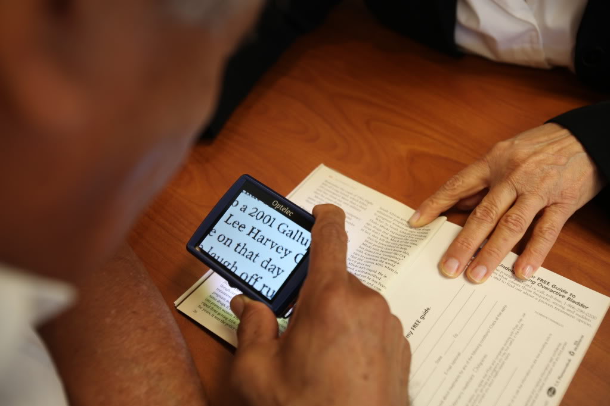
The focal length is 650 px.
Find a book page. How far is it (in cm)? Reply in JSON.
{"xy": [365, 245], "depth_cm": 51.3}
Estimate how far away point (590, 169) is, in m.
0.53
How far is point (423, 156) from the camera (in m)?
0.58
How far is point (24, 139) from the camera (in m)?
0.26
